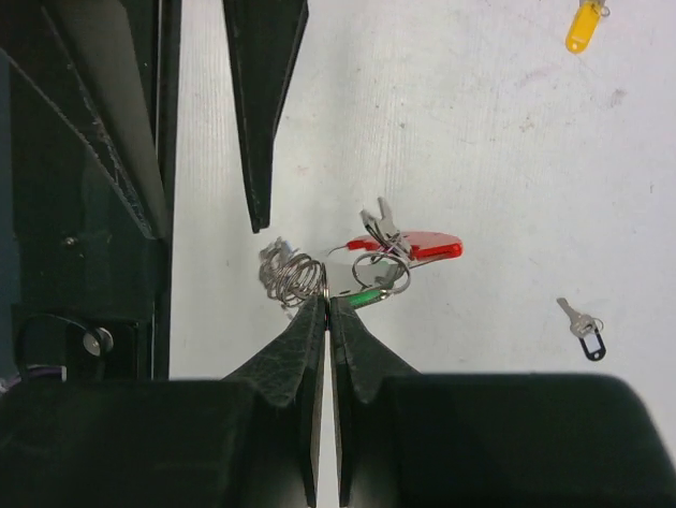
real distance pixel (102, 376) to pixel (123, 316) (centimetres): 6.5
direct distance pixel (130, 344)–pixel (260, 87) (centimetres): 40.4
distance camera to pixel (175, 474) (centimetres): 2.9
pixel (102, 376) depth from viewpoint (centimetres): 43.0
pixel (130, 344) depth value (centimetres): 43.2
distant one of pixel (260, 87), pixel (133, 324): pixel (133, 324)
